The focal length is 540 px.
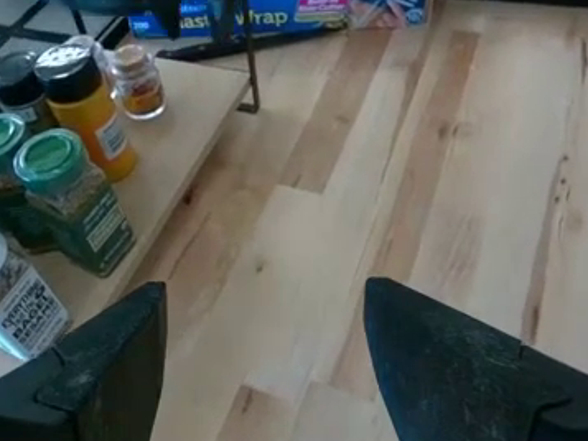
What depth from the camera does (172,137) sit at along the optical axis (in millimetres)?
466

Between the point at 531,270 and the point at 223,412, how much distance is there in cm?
24.6

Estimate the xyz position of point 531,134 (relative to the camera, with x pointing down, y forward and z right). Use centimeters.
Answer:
(-7.7, 50.4, 20.6)

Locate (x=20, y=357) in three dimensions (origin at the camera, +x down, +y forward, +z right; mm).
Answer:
(90, 325, -178)

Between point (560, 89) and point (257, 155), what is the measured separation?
289 millimetres

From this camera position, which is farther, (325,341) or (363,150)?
(363,150)

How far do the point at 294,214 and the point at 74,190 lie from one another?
0.20 meters

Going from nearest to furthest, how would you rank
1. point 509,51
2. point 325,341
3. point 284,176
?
point 325,341, point 284,176, point 509,51

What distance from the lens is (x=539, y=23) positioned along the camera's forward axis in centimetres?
59.9

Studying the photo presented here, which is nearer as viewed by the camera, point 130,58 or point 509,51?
point 130,58

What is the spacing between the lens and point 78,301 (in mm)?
367

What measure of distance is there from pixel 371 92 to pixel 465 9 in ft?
0.57

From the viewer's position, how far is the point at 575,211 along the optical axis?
0.45 m

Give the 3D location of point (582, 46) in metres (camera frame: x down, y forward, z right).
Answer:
(-0.173, 0.572, 0.282)

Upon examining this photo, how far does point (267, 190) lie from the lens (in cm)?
48.1

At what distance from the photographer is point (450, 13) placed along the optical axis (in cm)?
62.3

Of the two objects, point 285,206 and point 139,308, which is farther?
point 285,206

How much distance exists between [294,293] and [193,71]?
25.1 cm

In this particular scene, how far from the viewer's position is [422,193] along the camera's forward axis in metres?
0.47

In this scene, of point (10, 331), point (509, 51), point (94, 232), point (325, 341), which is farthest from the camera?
point (509, 51)

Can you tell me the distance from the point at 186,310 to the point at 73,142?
16.3 cm

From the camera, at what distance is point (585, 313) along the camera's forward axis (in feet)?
1.31

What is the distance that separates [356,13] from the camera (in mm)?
608
